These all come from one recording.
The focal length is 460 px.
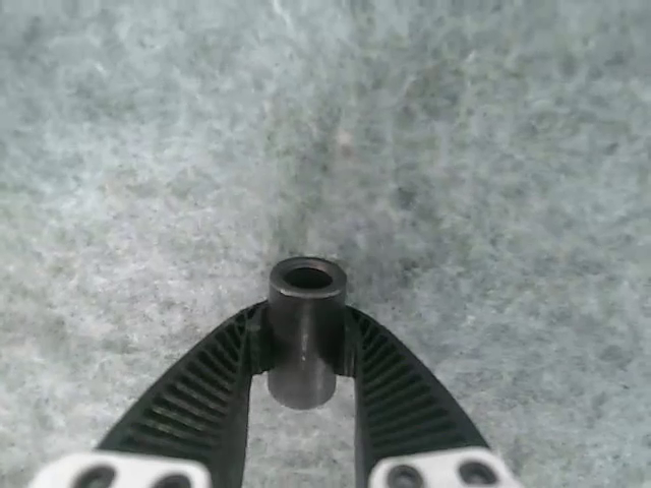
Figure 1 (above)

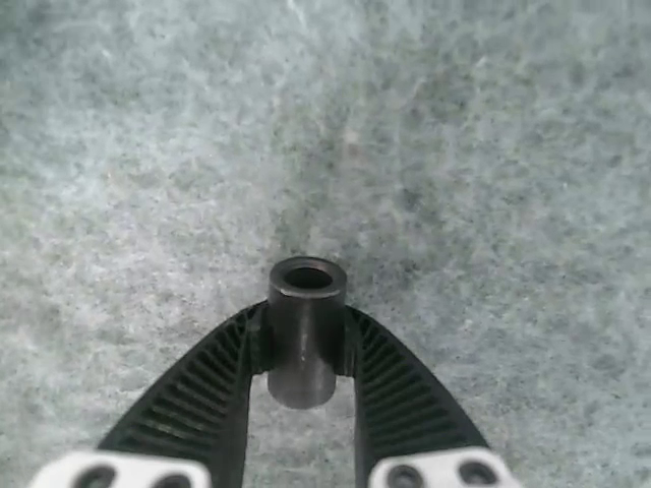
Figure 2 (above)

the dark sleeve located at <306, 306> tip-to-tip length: 3.9 cm
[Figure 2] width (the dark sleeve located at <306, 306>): 2.1 cm
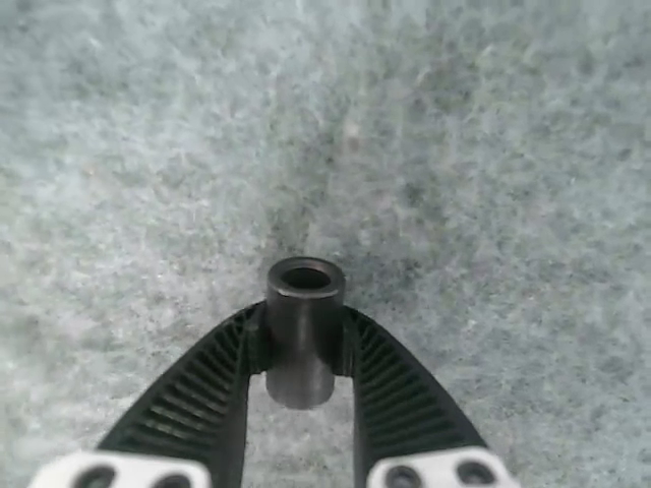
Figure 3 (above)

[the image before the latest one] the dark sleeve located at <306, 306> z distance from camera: 10.6 cm
